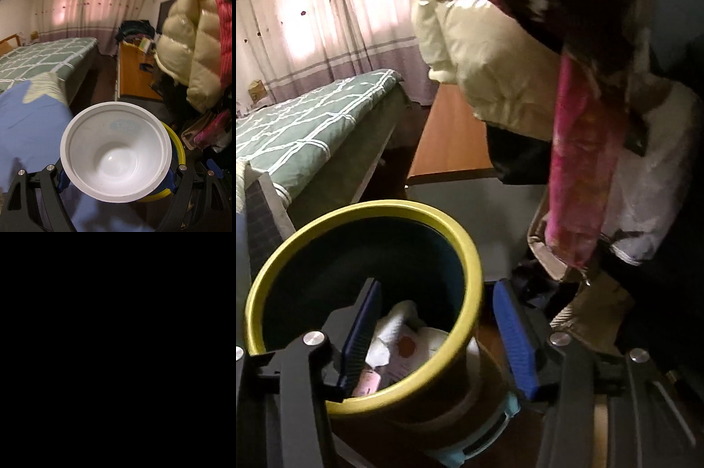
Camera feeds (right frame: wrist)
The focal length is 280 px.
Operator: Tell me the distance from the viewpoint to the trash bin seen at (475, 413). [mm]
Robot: 408
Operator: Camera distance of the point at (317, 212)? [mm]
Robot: 889
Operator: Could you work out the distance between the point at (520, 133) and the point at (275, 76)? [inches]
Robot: 140.3
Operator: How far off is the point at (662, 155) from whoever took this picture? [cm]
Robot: 12.1
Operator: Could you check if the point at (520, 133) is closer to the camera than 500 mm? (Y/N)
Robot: Y.
